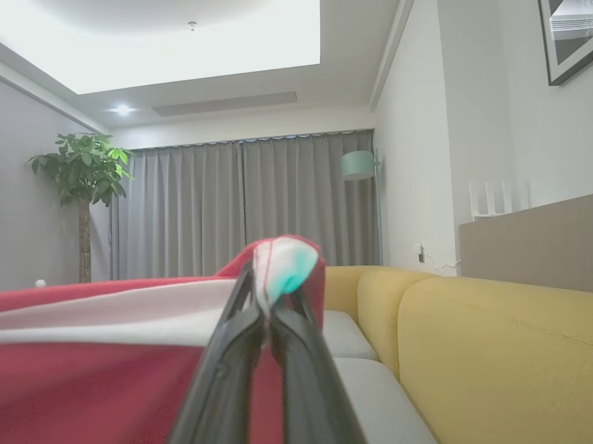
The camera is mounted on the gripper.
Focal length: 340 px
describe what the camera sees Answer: A gripper holds red and white fabric in a living room, with a sofa, closed curtains, a potted-style tree and a floor lamp behind it.
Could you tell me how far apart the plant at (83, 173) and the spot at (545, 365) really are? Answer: 3.33 m
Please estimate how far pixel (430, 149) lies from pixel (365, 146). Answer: 1.80 m
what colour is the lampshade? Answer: pale teal green
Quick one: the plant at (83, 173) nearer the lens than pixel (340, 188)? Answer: yes
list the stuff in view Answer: fabric, gripper, sofa, curtains, plant, lamp, framed picture, ceiling lights
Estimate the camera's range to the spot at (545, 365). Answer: 0.48 m
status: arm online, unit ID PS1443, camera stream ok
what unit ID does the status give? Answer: The unit ID is PS1443.
